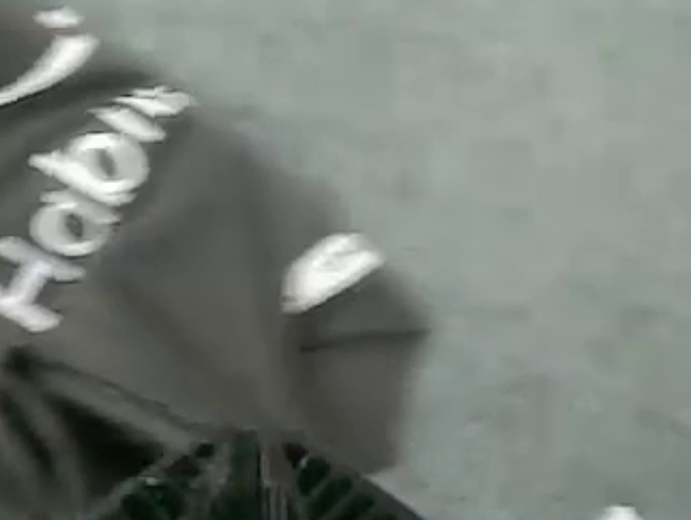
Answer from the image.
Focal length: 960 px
**Question:** So how far away from us is pixel [380, 46] in this picture?
**Answer:** Maybe 25.2 centimeters.

**Question:** In terms of depth, which comes first from the camera: pixel [537, 250] or pixel [142, 506]?
**Answer:** Closer: pixel [142, 506]

**Question:** How far is pixel [509, 276] away from pixel [550, 134]?
**Answer:** 4.0 centimeters or so.

**Question:** how far away is pixel [550, 134] from the camera in this shot
**Answer:** 26.4 centimeters, roughly.

**Question:** i need the depth for pixel [415, 119]
**Answer:** 25.3 centimeters.

**Question:** How far is pixel [509, 276] from me, looking through this camera?
**Answer:** Around 25.9 centimeters.

**Question:** At what distance from the camera does pixel [320, 188] appear?
**Answer:** Roughly 24.5 centimeters.

**Question:** Now find how far pixel [415, 119] is from pixel [142, 506].
**Answer:** That's roughly 16.1 centimeters.

